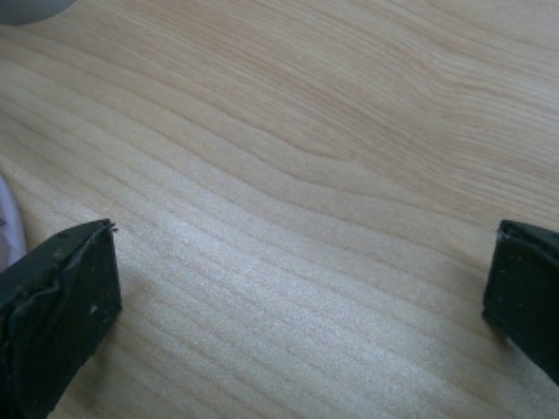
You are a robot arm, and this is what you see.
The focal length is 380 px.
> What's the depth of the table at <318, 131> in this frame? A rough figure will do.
approximately 12 cm
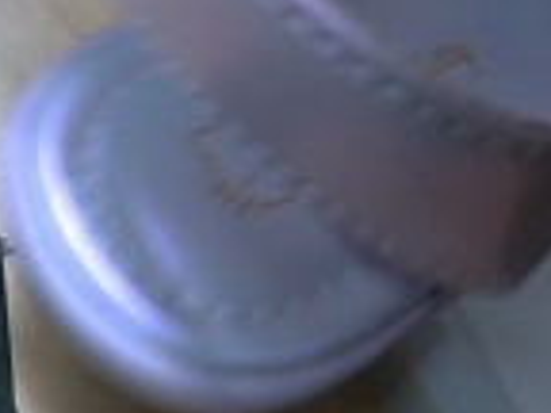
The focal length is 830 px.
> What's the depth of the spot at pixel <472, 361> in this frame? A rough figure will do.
approximately 13 cm
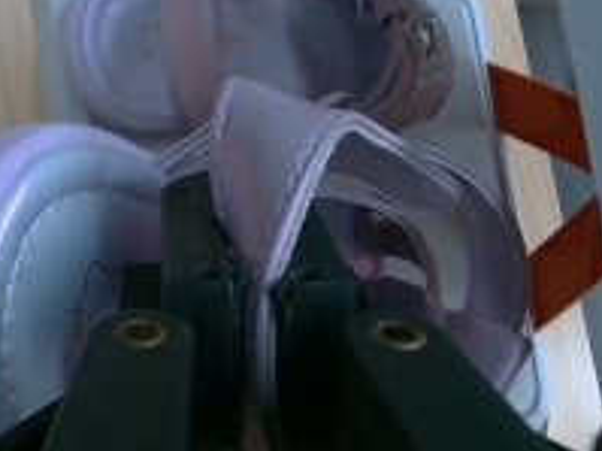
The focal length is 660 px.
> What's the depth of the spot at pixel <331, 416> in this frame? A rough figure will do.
approximately 8 cm
